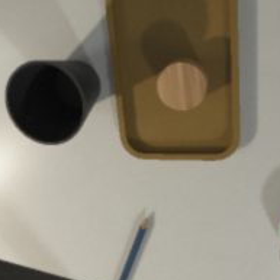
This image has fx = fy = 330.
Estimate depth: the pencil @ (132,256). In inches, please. Looking through the camera, the pencil @ (132,256) is about 18.1 in away.
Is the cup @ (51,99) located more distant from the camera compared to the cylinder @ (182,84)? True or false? true
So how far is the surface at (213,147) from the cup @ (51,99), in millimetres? The direct distance between the surface at (213,147) and the cup @ (51,99) works out to 197 mm.
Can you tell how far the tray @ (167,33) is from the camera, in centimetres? Relative to the camera, the tray @ (167,33) sits at a depth of 34.3 cm.
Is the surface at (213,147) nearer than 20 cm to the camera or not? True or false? false
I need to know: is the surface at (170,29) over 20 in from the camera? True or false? false
